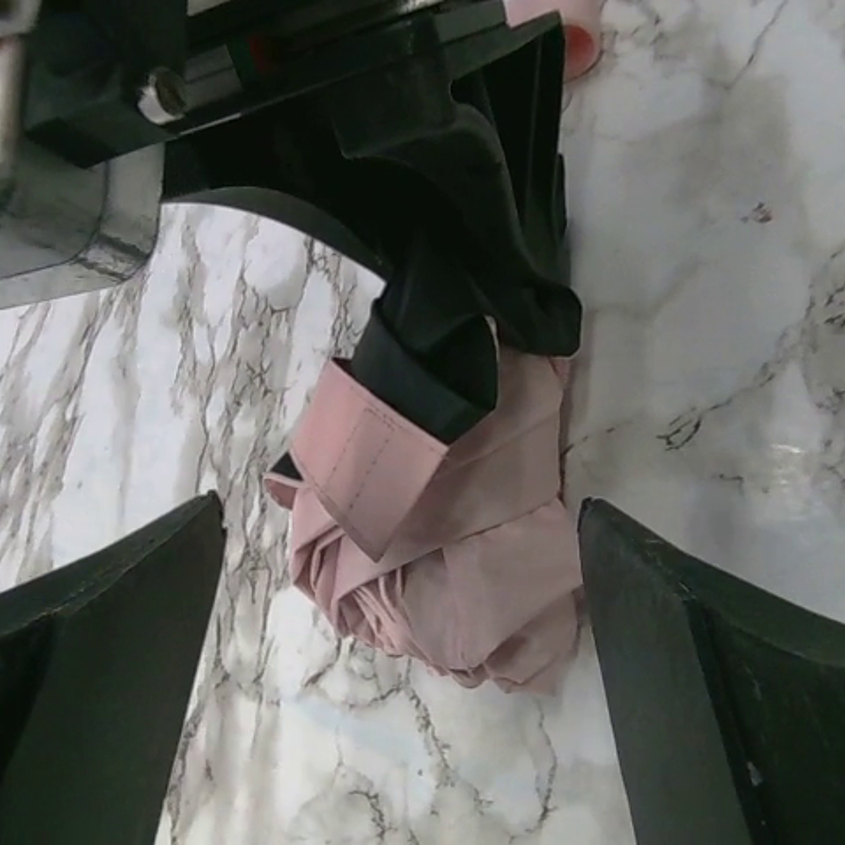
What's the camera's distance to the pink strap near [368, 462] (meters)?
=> roughly 0.165 m
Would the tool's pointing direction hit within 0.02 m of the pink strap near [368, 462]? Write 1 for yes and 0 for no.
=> 1
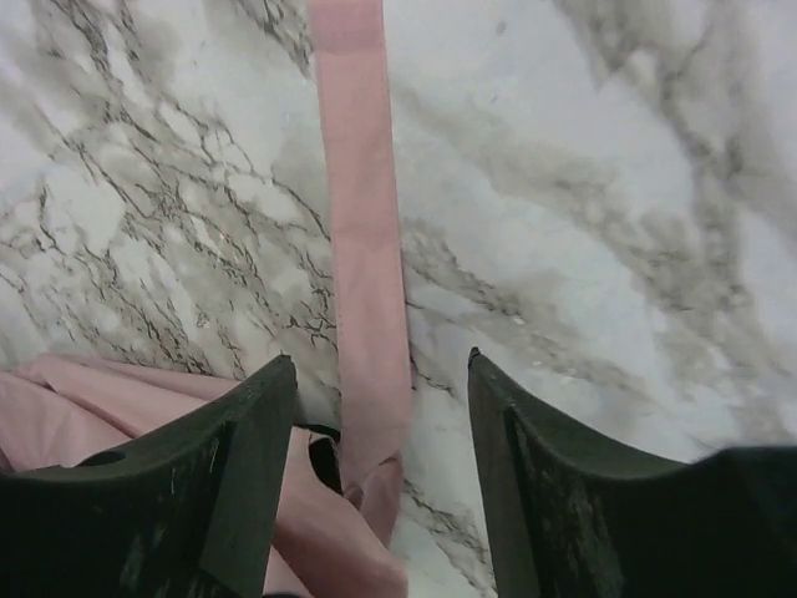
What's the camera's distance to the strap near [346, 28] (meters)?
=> roughly 0.201 m
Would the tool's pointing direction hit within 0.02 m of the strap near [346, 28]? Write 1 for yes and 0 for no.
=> 0
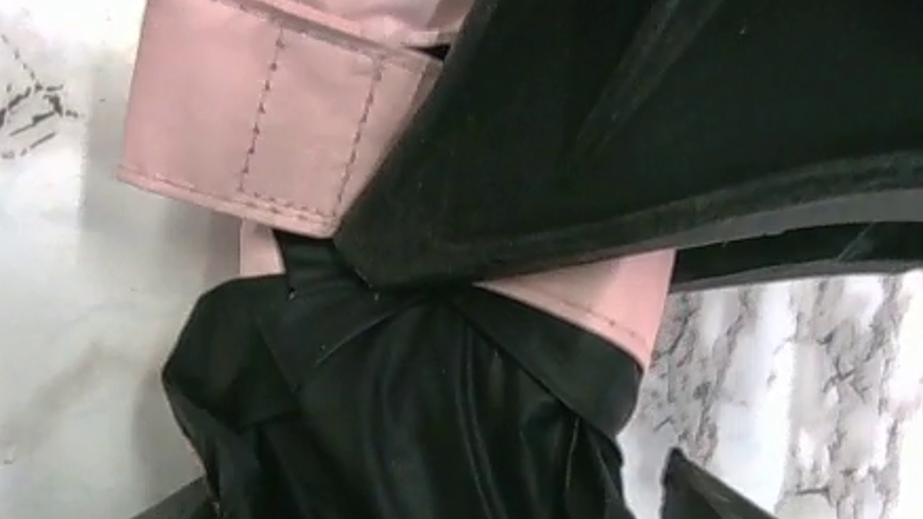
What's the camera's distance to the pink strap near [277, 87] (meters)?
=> roughly 0.112 m
